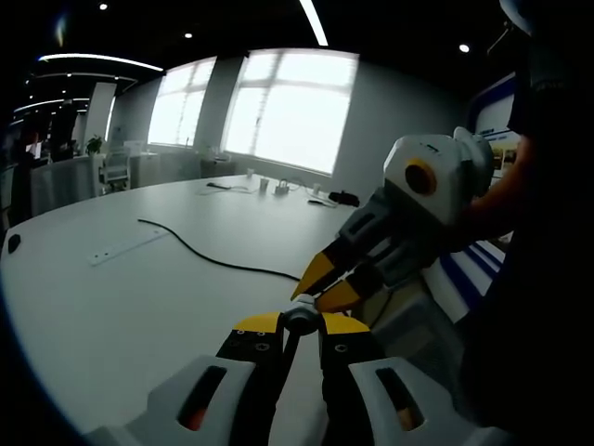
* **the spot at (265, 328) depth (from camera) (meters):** 0.09
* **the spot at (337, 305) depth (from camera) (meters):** 0.13
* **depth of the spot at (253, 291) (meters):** 0.41
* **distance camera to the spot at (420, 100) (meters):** 1.76
